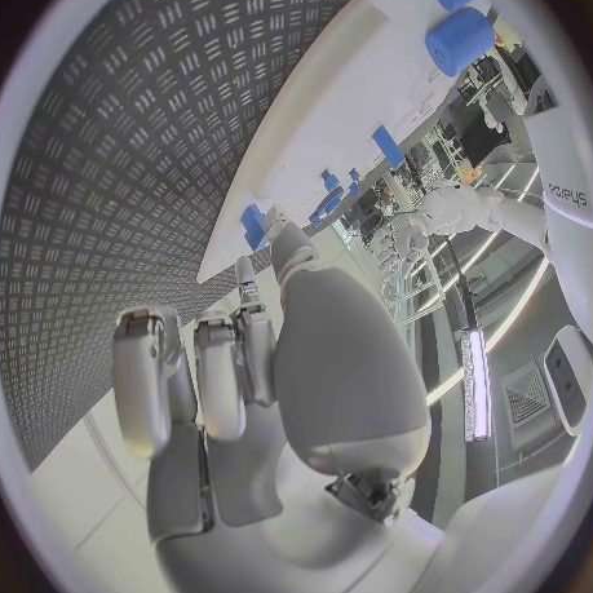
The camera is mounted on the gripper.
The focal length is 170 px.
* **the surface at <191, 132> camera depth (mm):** 54
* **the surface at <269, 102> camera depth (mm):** 68
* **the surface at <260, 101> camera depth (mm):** 64
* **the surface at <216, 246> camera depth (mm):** 142
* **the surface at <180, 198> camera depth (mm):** 78
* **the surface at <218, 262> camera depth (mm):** 180
